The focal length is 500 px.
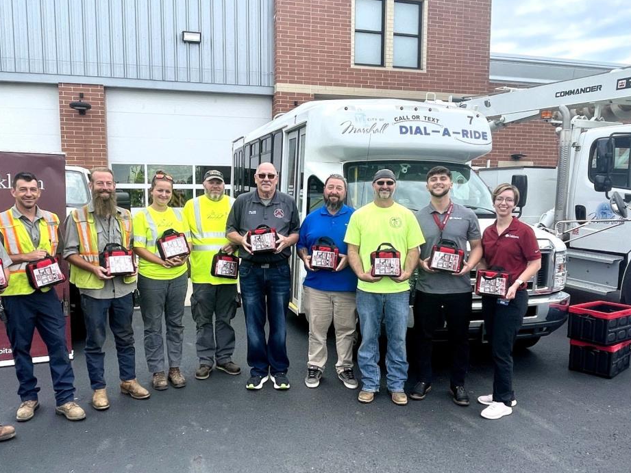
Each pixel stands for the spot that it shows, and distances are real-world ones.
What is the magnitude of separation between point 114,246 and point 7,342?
207 centimetres

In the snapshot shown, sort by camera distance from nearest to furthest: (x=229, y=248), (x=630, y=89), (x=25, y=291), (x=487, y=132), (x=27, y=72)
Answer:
(x=25, y=291) < (x=229, y=248) < (x=487, y=132) < (x=630, y=89) < (x=27, y=72)

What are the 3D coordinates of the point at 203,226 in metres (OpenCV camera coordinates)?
(-1.03, -0.10, 4.56)

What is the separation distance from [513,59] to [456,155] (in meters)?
10.9

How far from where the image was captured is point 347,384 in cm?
450

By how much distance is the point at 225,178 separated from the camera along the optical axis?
1243cm

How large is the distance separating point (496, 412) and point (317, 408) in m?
1.44

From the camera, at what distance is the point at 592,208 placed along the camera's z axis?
291 inches

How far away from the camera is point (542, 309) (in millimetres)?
4887

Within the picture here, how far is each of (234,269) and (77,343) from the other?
2.58 metres

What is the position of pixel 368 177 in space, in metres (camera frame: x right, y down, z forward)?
(0.57, -0.65, 5.48)

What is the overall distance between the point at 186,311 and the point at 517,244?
5120mm

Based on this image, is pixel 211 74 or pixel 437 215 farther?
pixel 211 74

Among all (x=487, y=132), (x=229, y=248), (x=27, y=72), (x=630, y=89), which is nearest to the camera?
(x=229, y=248)

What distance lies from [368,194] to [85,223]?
2841 mm

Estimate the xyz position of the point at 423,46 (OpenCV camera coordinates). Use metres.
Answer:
(2.72, -4.82, 12.65)

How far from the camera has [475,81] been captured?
43.3 ft

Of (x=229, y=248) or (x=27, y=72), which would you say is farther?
(x=27, y=72)

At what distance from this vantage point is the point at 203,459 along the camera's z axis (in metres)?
3.34

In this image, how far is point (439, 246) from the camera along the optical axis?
4.06 metres

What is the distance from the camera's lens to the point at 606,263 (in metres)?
7.08

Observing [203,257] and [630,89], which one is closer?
[203,257]

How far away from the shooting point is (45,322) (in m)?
3.81
